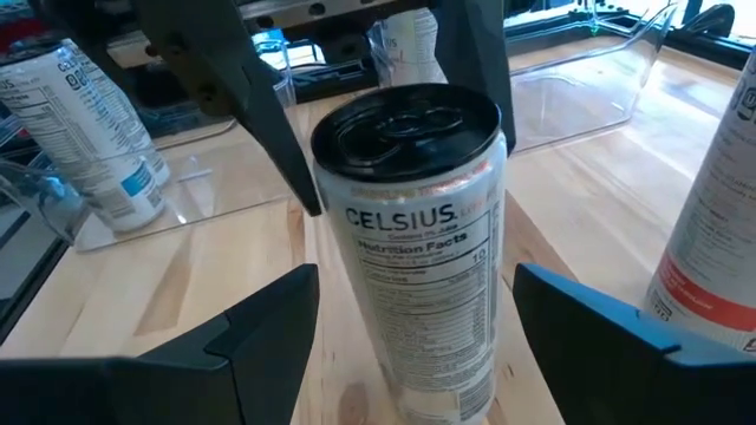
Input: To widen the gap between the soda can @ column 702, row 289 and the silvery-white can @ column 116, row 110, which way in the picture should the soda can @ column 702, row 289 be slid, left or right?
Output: Right.
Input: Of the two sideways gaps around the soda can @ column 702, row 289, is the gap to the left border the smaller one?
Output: No.
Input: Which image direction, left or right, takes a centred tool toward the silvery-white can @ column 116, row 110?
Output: Left.
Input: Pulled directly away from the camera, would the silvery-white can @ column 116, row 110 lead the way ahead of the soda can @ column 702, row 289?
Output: Yes.
